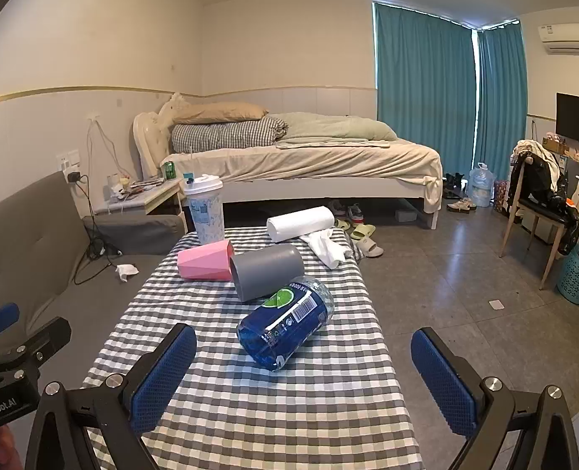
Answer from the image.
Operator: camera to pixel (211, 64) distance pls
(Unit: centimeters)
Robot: 259.6 cm.
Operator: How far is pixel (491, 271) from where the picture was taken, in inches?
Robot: 47.5 in.
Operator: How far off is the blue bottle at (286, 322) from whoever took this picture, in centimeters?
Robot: 25.7 cm.
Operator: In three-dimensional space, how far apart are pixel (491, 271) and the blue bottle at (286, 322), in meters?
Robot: 1.552 m.
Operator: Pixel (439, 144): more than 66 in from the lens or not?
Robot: Yes.
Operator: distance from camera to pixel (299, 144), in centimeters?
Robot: 187.6 cm.
